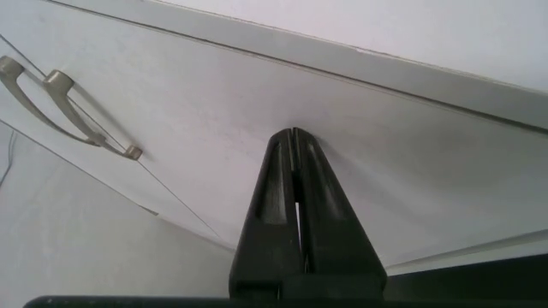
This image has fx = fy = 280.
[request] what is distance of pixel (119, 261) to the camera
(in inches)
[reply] 36.8 inches from the camera.
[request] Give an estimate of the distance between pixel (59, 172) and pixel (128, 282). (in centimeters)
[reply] Close to 50.8 centimeters.
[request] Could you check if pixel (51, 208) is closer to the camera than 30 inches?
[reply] no
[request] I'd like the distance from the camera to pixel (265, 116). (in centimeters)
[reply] Pixel (265, 116) sits about 14.9 centimeters away.
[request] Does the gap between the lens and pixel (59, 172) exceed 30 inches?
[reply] yes
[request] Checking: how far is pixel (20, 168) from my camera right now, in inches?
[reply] It's 42.6 inches away.
